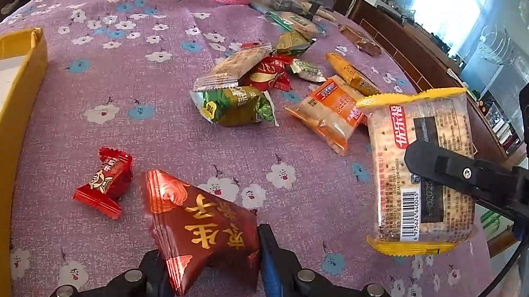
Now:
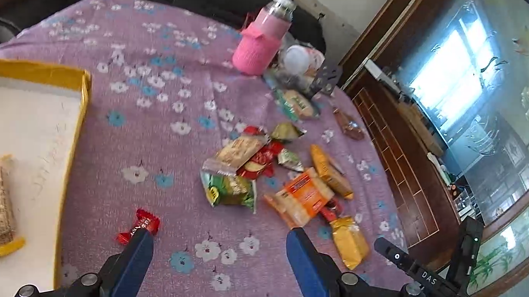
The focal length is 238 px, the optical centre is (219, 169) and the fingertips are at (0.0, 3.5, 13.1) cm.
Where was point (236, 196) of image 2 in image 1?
[244, 106]
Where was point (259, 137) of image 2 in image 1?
[260, 47]
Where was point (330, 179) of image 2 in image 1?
[361, 82]
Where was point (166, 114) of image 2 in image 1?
[139, 48]
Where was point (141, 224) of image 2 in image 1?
[104, 166]
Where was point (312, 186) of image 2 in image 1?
[343, 93]
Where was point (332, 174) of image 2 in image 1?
[362, 78]
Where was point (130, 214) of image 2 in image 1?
[95, 163]
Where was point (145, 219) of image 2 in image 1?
[109, 159]
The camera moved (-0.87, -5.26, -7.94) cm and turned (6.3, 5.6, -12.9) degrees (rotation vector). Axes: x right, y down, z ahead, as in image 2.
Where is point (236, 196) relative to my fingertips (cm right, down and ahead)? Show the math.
Same point in image 1: (244, 106)
Lens distortion: small
With the camera's turn undone = (244, 106) rotated by (-6.3, -5.6, 12.9) degrees = (231, 138)
Disparity in y = 138 − 196 = -58 px
Pixels from centre = 138 − 169 = -31 px
Depth = (focal length × move down − pixels from centre × move ahead) ÷ disparity = (238 × (-5.26) − (-31) × (-7.94)) ÷ (-58) = (-1251.88 − 246.14) ÷ (-58) = -1498.02 ÷ (-58) = 25.8 cm
Right of the camera = (x − centre x) × depth ÷ focal length = (236 − 219) × 25.8 ÷ 238 = 1.8 cm
Down from the camera = (y − centre y) × depth ÷ focal length = (196 − 169) × 25.8 ÷ 238 = 2.9 cm
From the fingertips = (right, down, depth) − fingertips = (1.8, 2.9, 25.8) − (0.0, 3.5, 13.1) = (1.8, -0.6, 12.7) cm
Would the fingertips close on that exact spot? no
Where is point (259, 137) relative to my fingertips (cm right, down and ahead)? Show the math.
Same point in image 1: (260, 47)
Lens distortion: too large to triangulate
Depth by eye ≈ 33.3 cm
Right of the camera ≈ 5.7 cm
Down from the camera ≈ -4.6 cm
From the fingertips = (right, down, depth) − fingertips = (5.7, -4.6, 33.3) − (0.0, 3.5, 13.1) = (5.7, -8.1, 20.2) cm
Would the fingertips close on that exact spot? no
